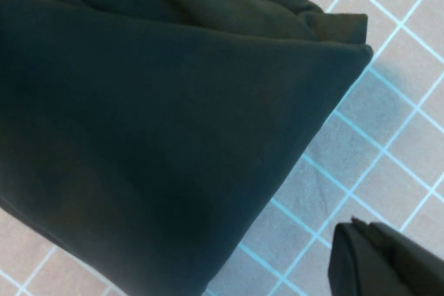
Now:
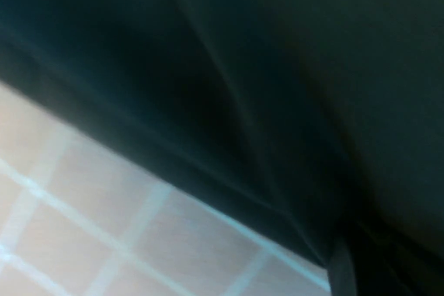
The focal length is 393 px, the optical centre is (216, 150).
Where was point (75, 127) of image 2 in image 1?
[3, 206]
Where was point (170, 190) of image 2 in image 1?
[58, 246]
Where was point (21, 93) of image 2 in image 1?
out of view
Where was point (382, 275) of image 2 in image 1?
on the gripper
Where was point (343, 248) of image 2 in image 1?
on the gripper
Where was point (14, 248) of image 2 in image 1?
out of view
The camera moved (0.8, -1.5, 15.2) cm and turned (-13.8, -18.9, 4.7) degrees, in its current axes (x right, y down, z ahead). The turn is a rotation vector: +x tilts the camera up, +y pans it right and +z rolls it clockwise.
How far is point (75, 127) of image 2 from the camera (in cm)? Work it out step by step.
Same point in image 1: (3, 206)
Lens distortion: small
With the camera's turn undone = (3, 206) rotated by (13.8, 18.9, -4.7) degrees = (152, 120)
Disparity in x = 152 - 75 = 77 px
Pixels from centre = 152 - 216 = -64 px
Depth = (focal length * move right - pixels from centre * move ahead) / disparity = (393 * 0.8 - (-64) * 15.2) / 77 = (314.4 - (-972.8)) / 77 = 1287.2 / 77 = 16.7 cm
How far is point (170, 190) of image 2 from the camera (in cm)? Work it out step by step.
Same point in image 1: (58, 246)
Lens distortion: small
With the camera's turn undone = (58, 246) rotated by (13.8, 18.9, -4.7) degrees = (202, 152)
Disparity in y = 152 - 190 = -38 px
Pixels from centre = 152 - 150 = 2 px
Depth = (focal length * move down - pixels from centre * move ahead) / disparity = (393 * (-1.5) - 2 * 15.2) / (-38) = (-589.5 - 30.4) / (-38) = -619.9 / (-38) = 16.3 cm
